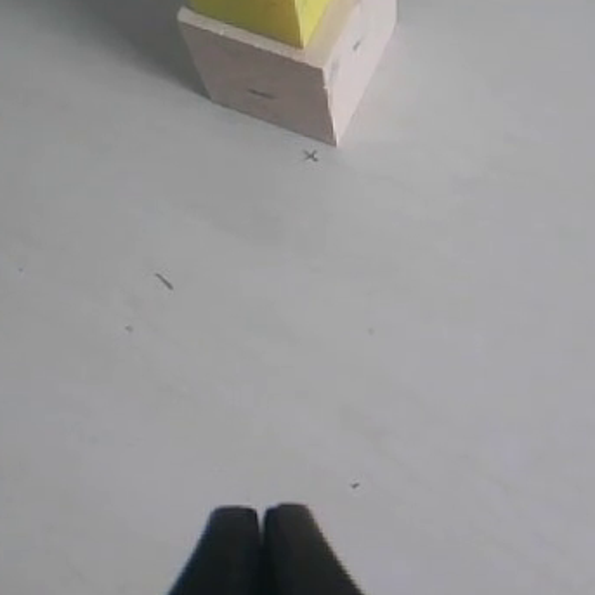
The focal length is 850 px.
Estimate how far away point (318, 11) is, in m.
0.396
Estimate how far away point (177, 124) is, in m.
0.496
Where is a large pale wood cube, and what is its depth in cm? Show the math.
Position in the image: (306, 89)
Edges: (208, 93), (391, 31)
Apparent span = sqrt((391 - 208)**2 + (93 - 31)**2) = 193 px
Physical span ~ 10.4 cm
Depth = focal length * physical span / apparent span = 850 * 10.4 / 193 = 45.8 cm
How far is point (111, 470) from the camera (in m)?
0.453
